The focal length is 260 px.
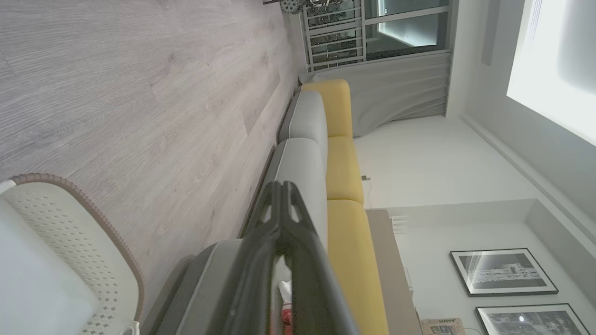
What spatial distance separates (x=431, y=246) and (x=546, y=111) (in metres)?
1.725

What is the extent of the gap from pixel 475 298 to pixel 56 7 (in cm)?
280.3

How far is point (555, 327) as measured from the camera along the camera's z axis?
178.6 cm

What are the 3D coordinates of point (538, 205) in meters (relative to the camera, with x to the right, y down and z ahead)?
(2.172, 0.342, 2.335)

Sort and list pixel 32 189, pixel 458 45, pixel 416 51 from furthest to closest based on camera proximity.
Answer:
pixel 416 51 > pixel 458 45 > pixel 32 189

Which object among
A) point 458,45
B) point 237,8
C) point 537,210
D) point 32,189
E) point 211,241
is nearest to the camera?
point 32,189

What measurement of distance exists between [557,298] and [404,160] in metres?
1.770

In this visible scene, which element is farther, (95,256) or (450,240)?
(450,240)

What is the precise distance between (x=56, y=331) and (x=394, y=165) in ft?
10.218

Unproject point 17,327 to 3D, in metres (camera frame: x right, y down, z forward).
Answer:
(-0.388, 0.224, 0.322)

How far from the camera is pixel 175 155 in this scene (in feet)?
2.582

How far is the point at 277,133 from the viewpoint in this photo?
2126mm

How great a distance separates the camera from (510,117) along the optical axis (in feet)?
9.673

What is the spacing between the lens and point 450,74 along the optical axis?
349.4 centimetres

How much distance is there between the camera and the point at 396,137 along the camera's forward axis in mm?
3647

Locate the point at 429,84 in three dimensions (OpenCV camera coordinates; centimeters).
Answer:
(184.2, -118.1, 362.1)

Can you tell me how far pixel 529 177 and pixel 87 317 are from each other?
3.414 metres

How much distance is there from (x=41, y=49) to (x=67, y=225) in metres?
0.327

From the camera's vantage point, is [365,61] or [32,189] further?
[365,61]

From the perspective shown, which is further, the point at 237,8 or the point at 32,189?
the point at 237,8

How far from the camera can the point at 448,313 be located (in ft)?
6.540

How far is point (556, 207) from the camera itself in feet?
7.347

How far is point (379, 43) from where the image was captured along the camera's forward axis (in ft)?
12.254
